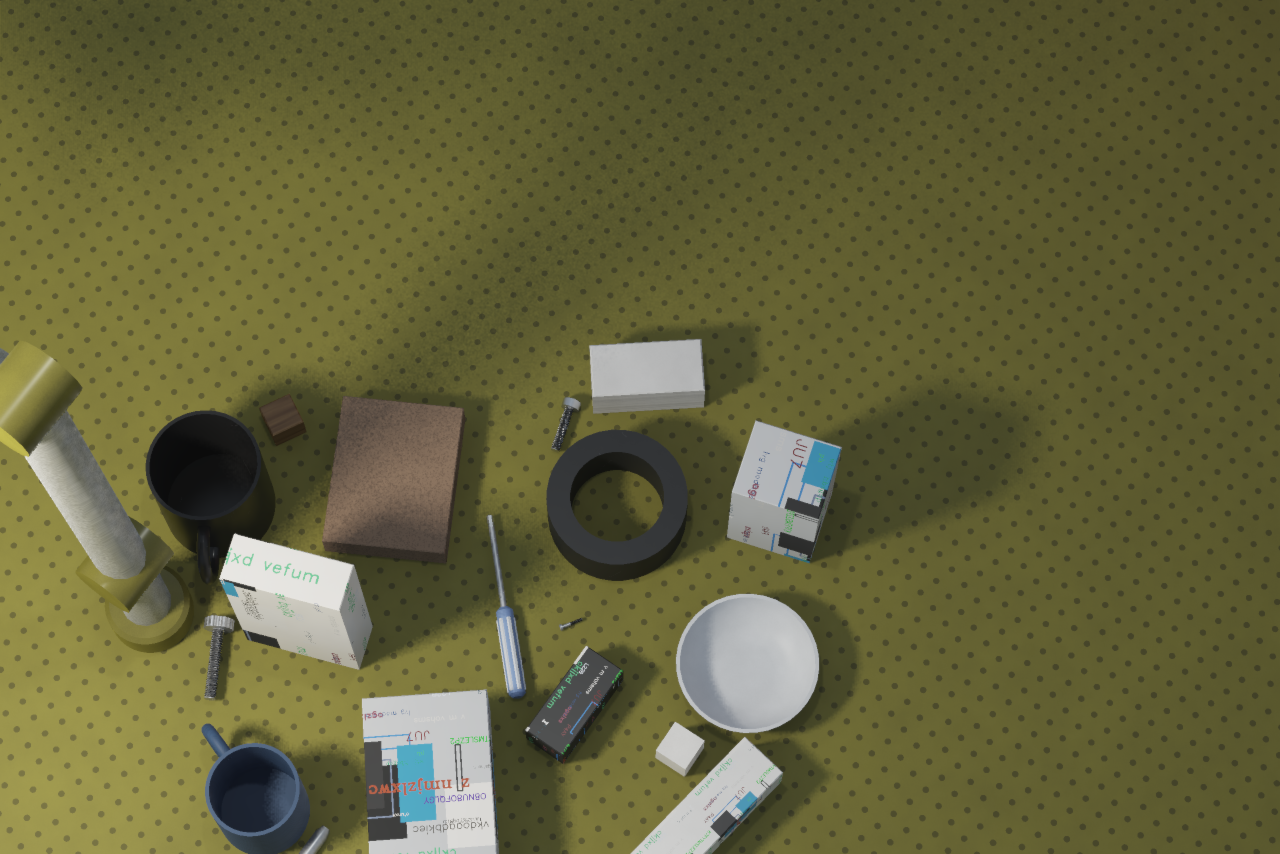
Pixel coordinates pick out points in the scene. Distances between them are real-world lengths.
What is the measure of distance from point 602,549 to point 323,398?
0.913 feet

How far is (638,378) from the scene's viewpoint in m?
2.50

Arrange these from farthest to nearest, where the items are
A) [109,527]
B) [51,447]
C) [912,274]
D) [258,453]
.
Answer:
[912,274], [258,453], [109,527], [51,447]

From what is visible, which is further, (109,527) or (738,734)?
(738,734)

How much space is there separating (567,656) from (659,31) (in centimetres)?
56.3

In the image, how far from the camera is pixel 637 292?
256.9 cm

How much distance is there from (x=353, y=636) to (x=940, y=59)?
728 millimetres

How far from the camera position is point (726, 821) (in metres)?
2.39

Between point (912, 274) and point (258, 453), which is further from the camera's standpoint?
point (912, 274)

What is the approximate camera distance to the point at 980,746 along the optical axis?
8.023 feet

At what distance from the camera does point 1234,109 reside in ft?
8.62

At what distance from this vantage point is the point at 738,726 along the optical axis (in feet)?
7.97

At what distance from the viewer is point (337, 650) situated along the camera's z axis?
2.42 meters

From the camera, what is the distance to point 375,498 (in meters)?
2.48

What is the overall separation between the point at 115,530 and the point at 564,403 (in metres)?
0.45

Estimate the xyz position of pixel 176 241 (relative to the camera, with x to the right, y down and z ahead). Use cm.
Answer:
(-39.2, -15.7, 258.2)

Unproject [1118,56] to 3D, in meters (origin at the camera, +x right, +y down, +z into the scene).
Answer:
(0.414, -0.321, 2.641)
